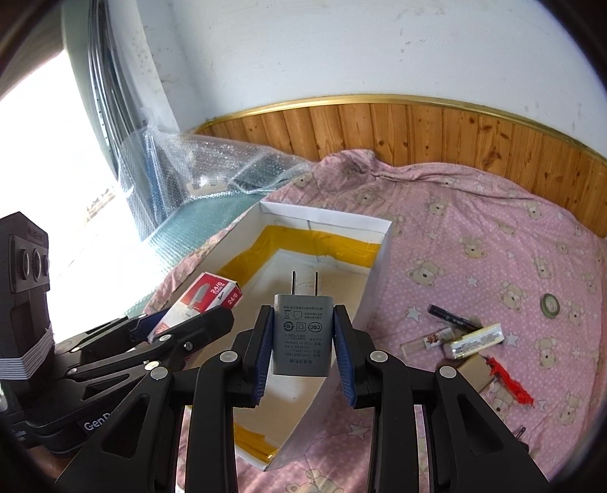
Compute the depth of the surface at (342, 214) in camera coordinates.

around 31.8 cm

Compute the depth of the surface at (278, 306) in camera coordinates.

around 11.4 cm

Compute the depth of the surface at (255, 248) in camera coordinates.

around 40.0 cm

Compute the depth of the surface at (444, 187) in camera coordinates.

around 47.9 cm

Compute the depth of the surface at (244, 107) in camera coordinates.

around 67.5 cm

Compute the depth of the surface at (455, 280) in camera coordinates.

around 32.6 cm

